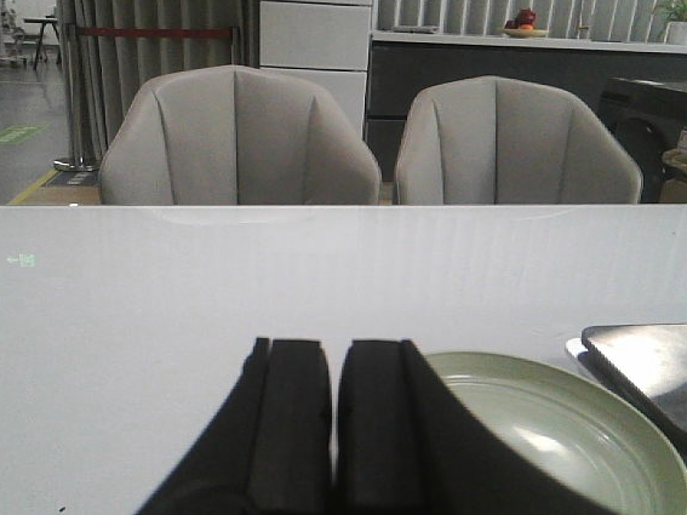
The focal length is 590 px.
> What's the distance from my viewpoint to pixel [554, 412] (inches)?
16.9in
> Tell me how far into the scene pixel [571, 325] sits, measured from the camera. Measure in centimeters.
57.5cm
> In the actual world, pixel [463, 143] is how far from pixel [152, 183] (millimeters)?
625mm
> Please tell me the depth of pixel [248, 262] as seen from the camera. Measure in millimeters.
688mm
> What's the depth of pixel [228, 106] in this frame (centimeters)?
116.1cm
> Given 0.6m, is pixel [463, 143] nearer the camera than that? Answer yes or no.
No
